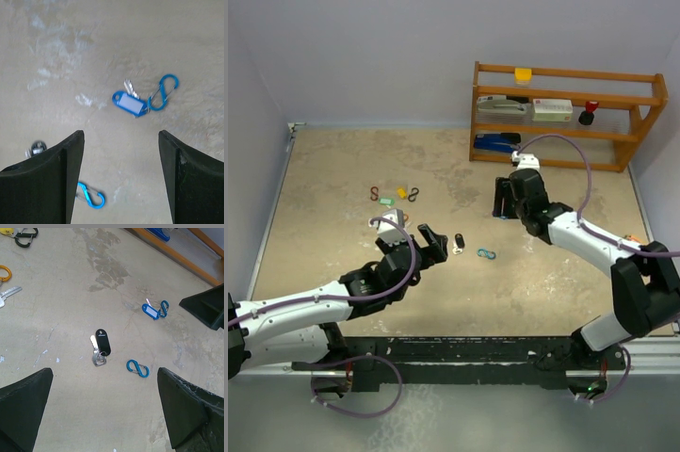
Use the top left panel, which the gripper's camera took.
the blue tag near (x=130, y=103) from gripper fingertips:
0.097 m
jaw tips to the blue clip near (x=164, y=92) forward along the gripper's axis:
0.087 m
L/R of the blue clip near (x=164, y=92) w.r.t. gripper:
right
